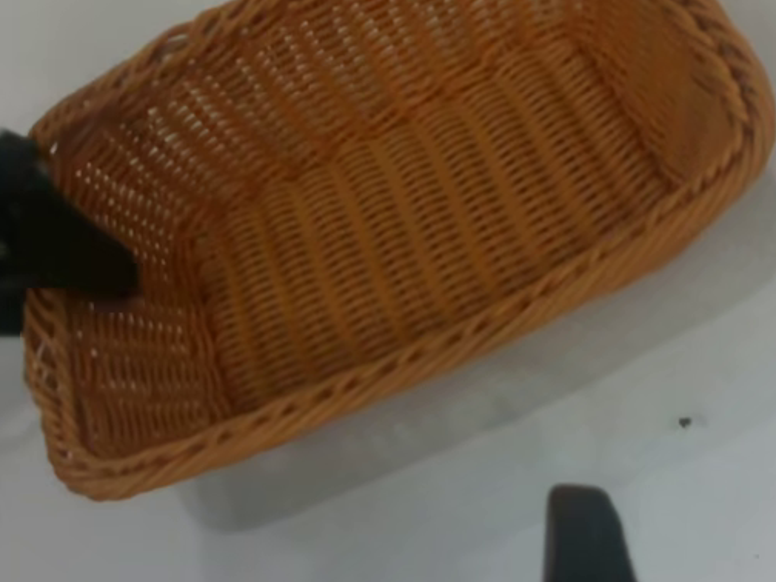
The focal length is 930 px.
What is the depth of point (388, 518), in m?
0.393
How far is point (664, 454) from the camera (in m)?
0.363
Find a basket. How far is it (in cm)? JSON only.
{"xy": [414, 204], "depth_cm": 42.5}
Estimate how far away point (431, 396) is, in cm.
40.7
